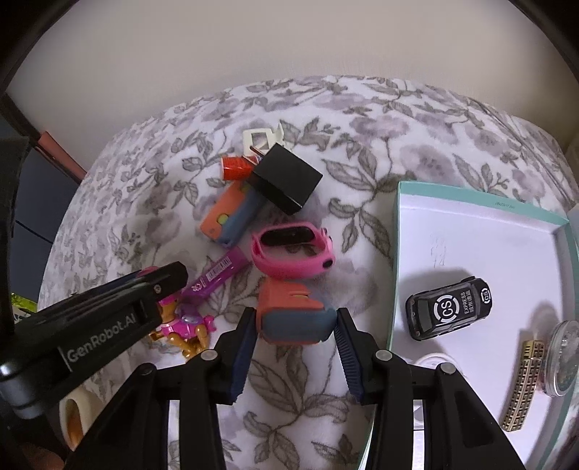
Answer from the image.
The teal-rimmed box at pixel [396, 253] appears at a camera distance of 13.5 cm.
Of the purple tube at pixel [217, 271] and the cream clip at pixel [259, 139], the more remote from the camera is the cream clip.
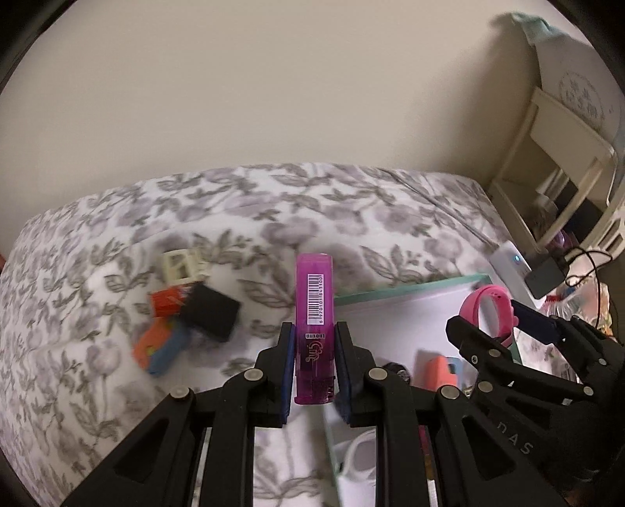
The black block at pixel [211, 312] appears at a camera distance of 19.7 cm.
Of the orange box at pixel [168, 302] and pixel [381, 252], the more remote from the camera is pixel [381, 252].
